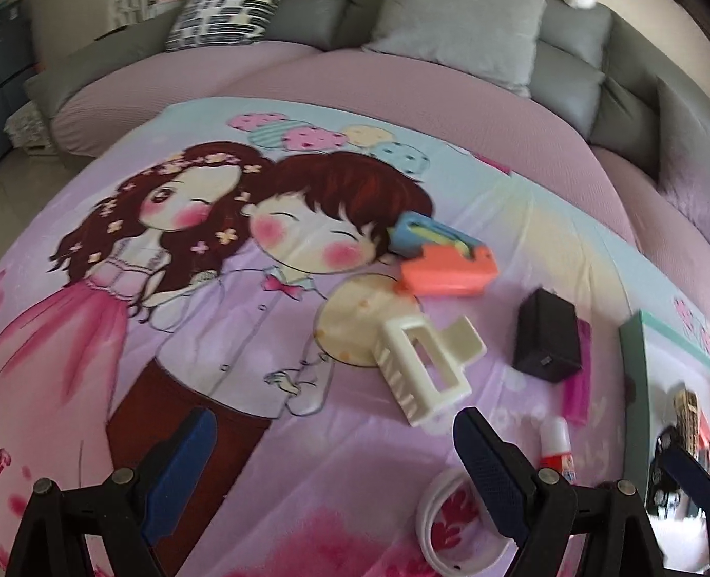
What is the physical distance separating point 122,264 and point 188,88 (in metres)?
0.523

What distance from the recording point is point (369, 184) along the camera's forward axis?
25.2 centimetres

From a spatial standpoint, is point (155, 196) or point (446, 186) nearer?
point (155, 196)

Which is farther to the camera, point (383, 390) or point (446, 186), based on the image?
point (446, 186)

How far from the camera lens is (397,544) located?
4.43 inches

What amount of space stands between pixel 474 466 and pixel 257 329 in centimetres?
13.3

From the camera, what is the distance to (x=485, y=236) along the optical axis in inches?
9.28

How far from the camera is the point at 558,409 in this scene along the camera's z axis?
0.536 ft

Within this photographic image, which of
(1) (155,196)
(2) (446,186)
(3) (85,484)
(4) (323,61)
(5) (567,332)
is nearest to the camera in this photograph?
(3) (85,484)

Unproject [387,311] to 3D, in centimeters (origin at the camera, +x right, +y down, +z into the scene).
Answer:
(2.0, 1.3, 19.0)

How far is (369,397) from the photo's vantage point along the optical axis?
0.157 metres

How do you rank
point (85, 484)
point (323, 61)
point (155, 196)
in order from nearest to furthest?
point (85, 484) < point (155, 196) < point (323, 61)

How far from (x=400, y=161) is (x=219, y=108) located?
250 mm

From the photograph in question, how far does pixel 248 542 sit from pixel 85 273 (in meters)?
0.219

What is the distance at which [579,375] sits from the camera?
170mm

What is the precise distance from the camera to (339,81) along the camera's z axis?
0.447 meters

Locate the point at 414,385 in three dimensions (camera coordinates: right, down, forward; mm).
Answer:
(27, 43, 136)

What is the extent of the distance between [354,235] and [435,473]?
0.520 ft

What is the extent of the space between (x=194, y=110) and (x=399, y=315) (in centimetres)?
38.0

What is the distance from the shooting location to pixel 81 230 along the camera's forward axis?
199 mm

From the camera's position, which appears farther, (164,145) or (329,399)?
(164,145)

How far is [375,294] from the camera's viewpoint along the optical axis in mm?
196

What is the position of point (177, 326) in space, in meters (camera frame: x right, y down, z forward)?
(-0.105, 0.020, 0.165)
